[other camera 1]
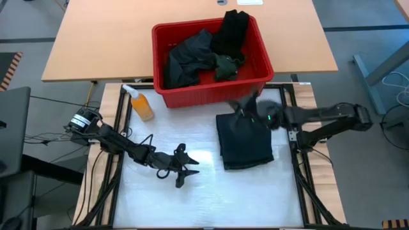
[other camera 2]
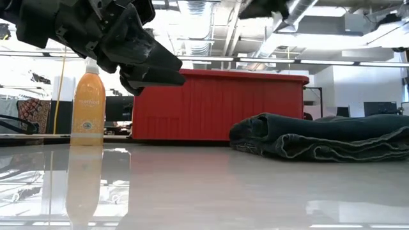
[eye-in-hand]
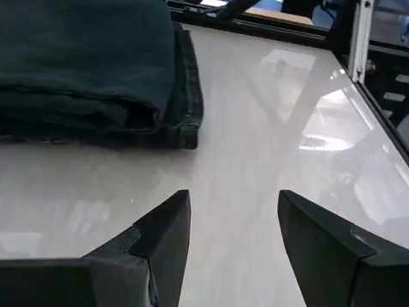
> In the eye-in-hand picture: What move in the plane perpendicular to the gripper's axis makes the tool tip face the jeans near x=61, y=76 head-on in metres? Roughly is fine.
Translate 0.13 m left and 0.04 m up.
